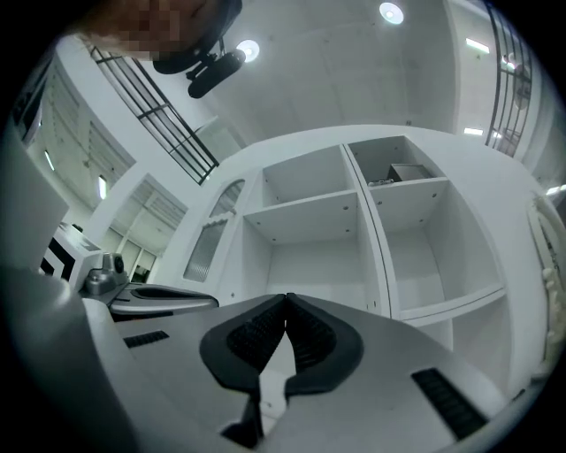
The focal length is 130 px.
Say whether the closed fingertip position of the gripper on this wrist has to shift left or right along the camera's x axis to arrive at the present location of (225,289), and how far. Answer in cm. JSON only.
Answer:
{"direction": "left", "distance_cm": 17.3}

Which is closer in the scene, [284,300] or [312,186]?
[284,300]

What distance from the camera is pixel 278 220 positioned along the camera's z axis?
49.0cm

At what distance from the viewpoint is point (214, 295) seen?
324 millimetres

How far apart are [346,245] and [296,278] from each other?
0.241 meters

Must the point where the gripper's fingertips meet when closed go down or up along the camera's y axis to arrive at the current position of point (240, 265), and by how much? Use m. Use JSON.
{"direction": "down", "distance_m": 0.082}

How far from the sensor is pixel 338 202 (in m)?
0.379

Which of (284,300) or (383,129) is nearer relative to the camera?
(284,300)

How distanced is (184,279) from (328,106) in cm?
433.8

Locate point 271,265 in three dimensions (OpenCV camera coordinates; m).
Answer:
(-0.062, 0.180, 0.599)

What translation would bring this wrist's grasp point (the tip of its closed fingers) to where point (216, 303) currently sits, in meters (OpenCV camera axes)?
(-0.066, 0.027, 0.013)

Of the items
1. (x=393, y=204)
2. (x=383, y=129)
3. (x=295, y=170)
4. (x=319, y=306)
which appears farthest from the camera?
(x=383, y=129)

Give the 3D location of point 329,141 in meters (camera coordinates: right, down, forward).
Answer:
(0.438, -0.856, 1.166)

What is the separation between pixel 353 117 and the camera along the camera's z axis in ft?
9.284

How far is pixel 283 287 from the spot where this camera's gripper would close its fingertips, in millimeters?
456

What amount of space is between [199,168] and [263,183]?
8.550 feet

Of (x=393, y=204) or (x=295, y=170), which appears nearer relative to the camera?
(x=393, y=204)

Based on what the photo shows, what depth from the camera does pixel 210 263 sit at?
16.26 inches

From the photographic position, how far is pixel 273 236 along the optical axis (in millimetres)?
589

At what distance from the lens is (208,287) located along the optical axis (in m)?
0.347

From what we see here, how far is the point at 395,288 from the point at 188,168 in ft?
10.482

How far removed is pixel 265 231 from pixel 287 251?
14.2 cm

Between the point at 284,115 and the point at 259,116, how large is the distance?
67.4 cm

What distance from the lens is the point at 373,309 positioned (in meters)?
0.237

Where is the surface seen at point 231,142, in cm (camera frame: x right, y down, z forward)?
(-168.3, -263.5, 357.8)

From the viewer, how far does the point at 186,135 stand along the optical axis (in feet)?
7.216

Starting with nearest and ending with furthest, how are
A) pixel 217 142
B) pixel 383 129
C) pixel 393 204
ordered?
pixel 393 204 < pixel 383 129 < pixel 217 142
